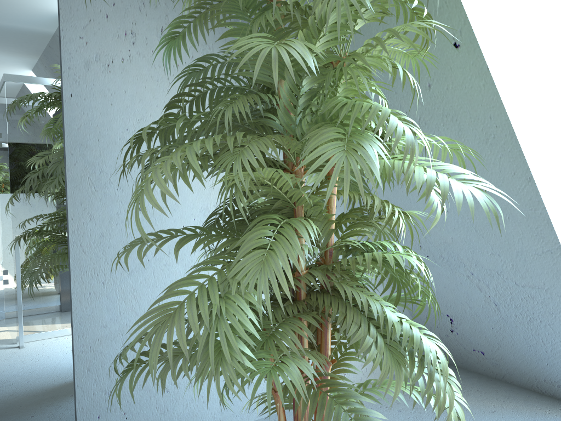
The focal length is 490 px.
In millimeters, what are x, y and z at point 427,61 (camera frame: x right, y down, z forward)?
(527, -535, 1747)

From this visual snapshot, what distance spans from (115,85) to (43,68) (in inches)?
10.8

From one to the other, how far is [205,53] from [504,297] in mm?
1824

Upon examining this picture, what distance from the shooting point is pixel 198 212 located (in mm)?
2239

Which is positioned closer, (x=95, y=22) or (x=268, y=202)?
(x=268, y=202)

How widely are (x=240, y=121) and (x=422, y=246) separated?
1612mm

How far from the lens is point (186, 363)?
1.04 metres

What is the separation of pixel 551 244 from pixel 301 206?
1263 millimetres

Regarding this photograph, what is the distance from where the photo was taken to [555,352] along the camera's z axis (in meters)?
2.34

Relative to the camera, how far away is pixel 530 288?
2.16 m

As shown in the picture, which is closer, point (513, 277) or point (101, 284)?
point (101, 284)

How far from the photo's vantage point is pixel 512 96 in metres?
1.68

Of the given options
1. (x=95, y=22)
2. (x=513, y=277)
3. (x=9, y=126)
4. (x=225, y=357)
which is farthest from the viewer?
(x=513, y=277)

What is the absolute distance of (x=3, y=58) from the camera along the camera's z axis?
71.2 inches

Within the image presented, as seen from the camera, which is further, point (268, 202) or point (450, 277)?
point (450, 277)

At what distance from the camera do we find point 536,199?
182 cm

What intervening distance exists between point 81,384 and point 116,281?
0.43m

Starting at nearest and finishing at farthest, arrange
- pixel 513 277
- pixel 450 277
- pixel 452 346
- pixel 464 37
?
1. pixel 464 37
2. pixel 513 277
3. pixel 450 277
4. pixel 452 346

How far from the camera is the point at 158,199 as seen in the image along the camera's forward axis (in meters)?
2.13

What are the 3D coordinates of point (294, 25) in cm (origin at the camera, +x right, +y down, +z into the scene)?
(3, -45, 118)

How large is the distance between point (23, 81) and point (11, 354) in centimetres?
104

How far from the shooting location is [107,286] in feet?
6.61

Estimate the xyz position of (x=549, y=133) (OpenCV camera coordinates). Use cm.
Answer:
(101, -29, 182)
